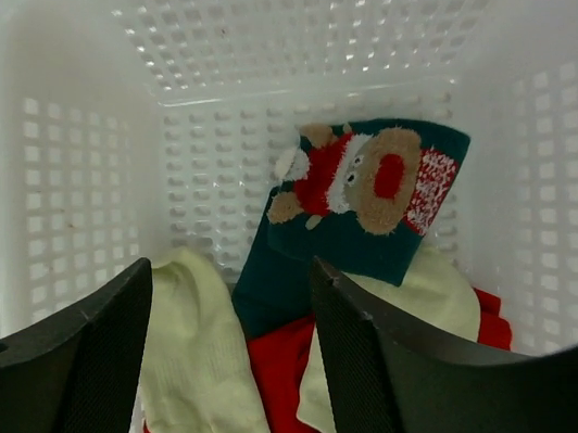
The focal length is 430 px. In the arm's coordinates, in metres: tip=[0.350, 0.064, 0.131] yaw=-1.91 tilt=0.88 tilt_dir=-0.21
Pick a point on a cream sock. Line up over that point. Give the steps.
Cream sock: pixel (199, 392)
Spot straight below the gripper: (256, 245)
Gap right in the image ≈ -0.032 m
Gap up in the image ≈ -0.083 m
Image right, in the arm's axes = (cos(yaw), sin(yaw)) = (cos(-1.91), sin(-1.91)) = (-0.333, -0.943)
Image up, in the arm's axes = (-sin(yaw), cos(yaw)) = (0.943, -0.333)
Move = gap right × image right + gap up × image up = -0.032 × (-0.333, -0.943) + (-0.083) × (0.943, -0.333) = (-0.068, 0.058) m
New position = tip + move = (0.350, 0.064) + (-0.068, 0.058) = (0.282, 0.122) m
Distance to move = √((-0.068)² + 0.058²) = 0.089 m
Lined up to begin with (within 0.02 m)? 0.089 ≥ 0.02, so no
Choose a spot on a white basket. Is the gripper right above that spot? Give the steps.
White basket: pixel (151, 77)
Spot straight below the gripper: (256, 245)
Gap right in the image ≈ -0.055 m
Gap up in the image ≈ 0.094 m
Image right, in the arm's axes = (cos(yaw), sin(yaw)) = (cos(-1.91), sin(-1.91)) = (-0.333, -0.943)
Image up, in the arm's axes = (-sin(yaw), cos(yaw)) = (0.943, -0.333)
Move = gap right × image right + gap up × image up = -0.055 × (-0.333, -0.943) + 0.094 × (0.943, -0.333) = (0.107, 0.021) m
New position = tip + move = (0.350, 0.064) + (0.107, 0.021) = (0.457, 0.085) m
Distance to move = √(0.107² + 0.021²) = 0.109 m
Lined up (within 0.02 m)? 0.109 ≥ 0.02, so no
